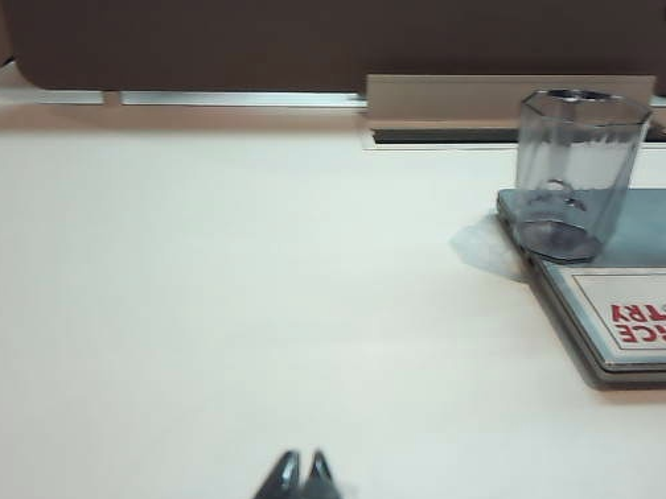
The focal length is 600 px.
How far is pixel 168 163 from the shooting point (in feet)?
2.011

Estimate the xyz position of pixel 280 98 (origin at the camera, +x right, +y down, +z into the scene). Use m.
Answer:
(-0.069, -0.202, 0.798)

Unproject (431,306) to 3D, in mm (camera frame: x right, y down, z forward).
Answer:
(67, 39, 405)

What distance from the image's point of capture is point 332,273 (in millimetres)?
439

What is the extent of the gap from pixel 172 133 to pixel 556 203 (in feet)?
1.463

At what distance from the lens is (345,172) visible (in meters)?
0.603

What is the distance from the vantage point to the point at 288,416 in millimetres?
321

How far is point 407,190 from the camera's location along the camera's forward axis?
0.567 m

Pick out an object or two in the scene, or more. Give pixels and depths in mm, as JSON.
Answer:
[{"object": "small crumpled white scrap", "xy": [481, 246], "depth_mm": 476}, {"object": "cup", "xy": [579, 173], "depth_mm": 394}]

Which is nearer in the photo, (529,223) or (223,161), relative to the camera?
(529,223)

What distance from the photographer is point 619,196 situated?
407 mm

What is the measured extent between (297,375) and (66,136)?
0.466 m

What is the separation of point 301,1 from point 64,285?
44.2 centimetres

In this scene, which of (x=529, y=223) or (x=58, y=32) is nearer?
(x=529, y=223)

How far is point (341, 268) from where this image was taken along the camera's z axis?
447 mm

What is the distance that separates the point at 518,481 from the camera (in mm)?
286

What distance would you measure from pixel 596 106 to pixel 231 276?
11.23 inches
